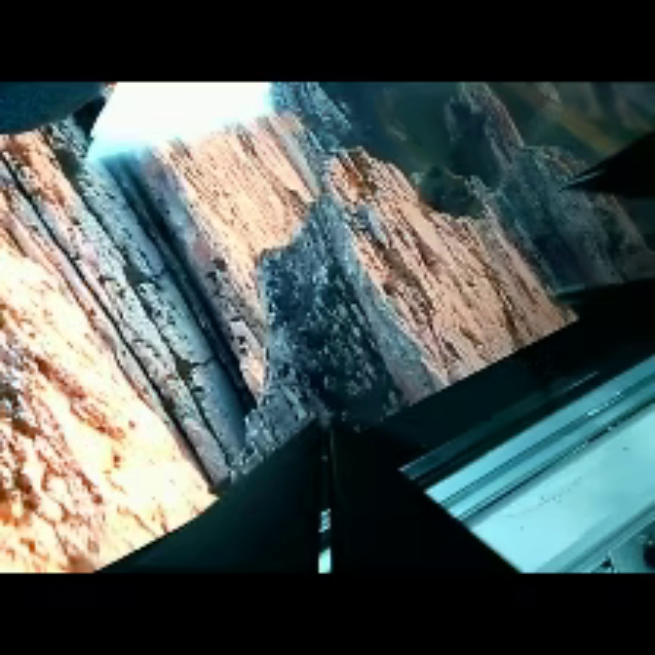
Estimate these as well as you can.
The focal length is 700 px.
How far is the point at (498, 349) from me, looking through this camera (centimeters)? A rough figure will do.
58 cm

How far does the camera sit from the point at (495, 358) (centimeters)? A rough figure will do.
58 cm

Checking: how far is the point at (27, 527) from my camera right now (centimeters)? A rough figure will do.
43 cm

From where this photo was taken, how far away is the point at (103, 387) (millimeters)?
462 mm

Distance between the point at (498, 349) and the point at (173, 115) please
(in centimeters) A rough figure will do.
31 cm

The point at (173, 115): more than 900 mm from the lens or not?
no

